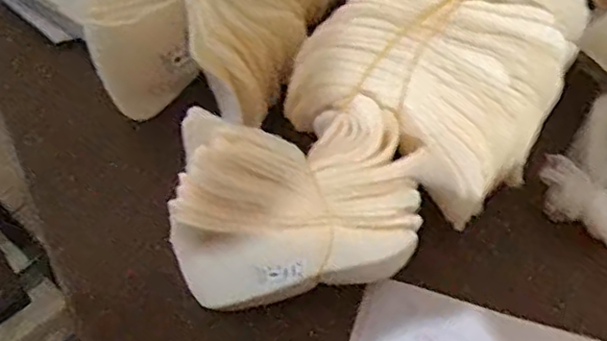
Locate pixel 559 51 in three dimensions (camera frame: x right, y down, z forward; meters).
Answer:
(0.147, -0.068, 0.374)

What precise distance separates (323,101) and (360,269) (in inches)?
4.17

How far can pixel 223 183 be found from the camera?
0.34 m

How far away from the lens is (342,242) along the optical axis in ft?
1.18

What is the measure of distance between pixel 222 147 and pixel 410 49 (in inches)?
4.97

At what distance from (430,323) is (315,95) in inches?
6.28

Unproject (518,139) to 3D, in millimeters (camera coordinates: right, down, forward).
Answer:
(123, -18, 371)

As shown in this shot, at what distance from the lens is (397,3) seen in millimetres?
400

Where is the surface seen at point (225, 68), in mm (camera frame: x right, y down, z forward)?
(-48, -63, 403)

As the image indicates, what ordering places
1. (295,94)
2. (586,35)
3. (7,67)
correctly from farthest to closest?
(7,67)
(586,35)
(295,94)

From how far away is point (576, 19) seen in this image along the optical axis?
0.42 m

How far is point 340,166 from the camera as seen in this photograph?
0.36 metres

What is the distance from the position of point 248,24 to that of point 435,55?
0.391ft

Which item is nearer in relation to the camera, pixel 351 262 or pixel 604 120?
pixel 351 262

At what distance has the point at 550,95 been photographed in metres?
0.38

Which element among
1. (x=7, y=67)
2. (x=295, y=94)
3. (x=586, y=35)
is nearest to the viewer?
(x=295, y=94)

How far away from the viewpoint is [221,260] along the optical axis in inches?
14.56

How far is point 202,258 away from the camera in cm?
37.3

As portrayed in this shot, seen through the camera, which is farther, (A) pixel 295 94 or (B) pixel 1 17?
(B) pixel 1 17

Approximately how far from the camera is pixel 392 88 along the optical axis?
15.20 inches

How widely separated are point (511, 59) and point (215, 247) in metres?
0.20

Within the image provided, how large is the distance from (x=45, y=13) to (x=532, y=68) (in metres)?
0.34

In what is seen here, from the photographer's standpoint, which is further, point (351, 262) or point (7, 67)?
point (7, 67)
